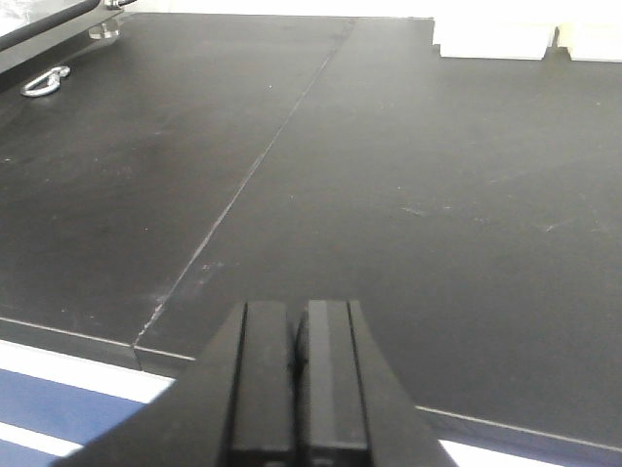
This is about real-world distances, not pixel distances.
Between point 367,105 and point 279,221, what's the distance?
23.4cm
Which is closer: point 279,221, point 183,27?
Point 279,221
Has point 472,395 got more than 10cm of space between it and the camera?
Yes
